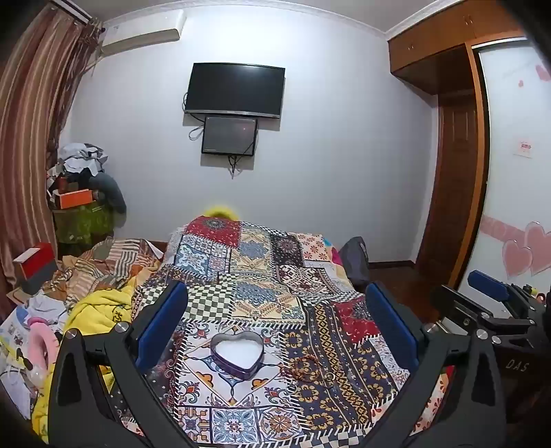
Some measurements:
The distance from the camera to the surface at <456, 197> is 149 cm.
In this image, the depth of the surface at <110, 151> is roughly 134 cm.
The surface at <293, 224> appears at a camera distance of 177 cm.
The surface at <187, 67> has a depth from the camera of 127 cm.
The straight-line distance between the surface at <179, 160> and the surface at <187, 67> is 81 cm.
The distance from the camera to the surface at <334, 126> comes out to 158 cm.
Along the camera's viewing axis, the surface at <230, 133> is 142 cm out.
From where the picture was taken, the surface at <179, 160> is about 149 cm away.
